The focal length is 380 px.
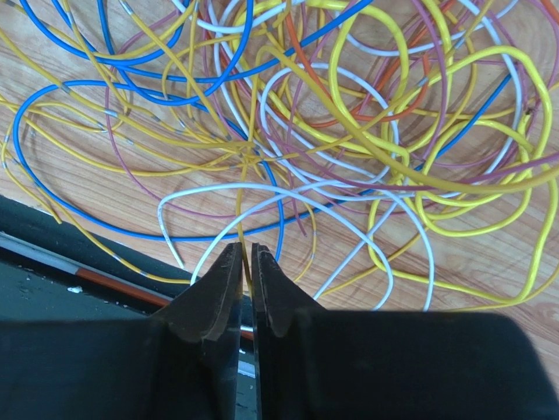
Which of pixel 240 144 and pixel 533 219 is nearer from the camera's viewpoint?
pixel 240 144

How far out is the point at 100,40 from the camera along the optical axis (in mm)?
140

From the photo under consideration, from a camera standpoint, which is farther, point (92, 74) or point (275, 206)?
point (275, 206)

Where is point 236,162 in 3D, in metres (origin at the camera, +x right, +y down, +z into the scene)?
(-0.020, -0.022, 0.172)

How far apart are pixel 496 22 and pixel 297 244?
12.6 cm

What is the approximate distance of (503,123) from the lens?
17.4 cm

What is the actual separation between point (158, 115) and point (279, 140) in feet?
0.175

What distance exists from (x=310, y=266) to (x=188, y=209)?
0.073 m

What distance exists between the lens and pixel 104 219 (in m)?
0.181

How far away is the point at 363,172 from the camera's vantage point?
0.575 ft

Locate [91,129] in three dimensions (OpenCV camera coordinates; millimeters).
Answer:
(-82, -35, 156)

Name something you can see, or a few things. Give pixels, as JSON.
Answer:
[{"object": "cables", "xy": [333, 132]}]

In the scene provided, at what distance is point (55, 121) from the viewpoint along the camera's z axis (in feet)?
0.504

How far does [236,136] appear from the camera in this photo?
0.541ft

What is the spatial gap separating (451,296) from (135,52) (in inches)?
8.32

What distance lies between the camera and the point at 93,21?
0.137m

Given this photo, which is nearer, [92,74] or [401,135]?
[92,74]

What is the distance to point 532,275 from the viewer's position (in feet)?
0.728
